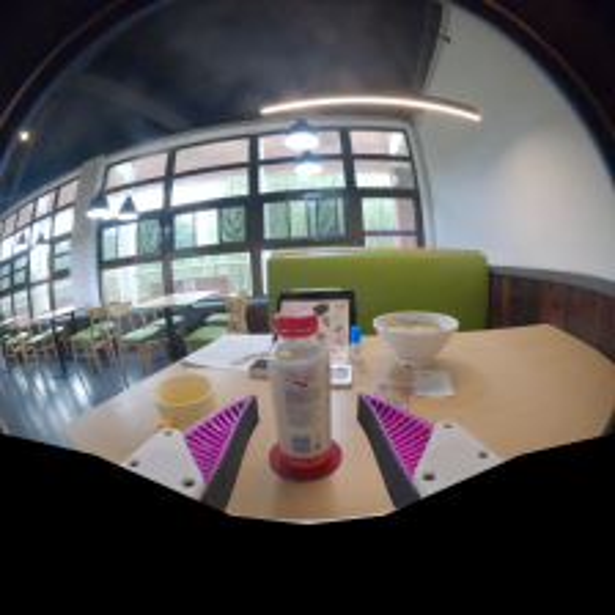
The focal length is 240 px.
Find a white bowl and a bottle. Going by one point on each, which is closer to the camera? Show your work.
White bowl: pixel (415, 339), depth ≈ 42.1 cm
Bottle: pixel (300, 391), depth ≈ 19.5 cm
Compare the depths: 19.5 < 42.1
Closer to the camera: bottle
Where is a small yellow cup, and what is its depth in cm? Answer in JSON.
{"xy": [185, 396], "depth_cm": 29.4}
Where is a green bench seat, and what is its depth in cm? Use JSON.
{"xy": [385, 284], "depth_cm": 123.3}
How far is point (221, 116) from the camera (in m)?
2.177
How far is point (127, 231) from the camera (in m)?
2.647
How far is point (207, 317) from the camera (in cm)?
278.8
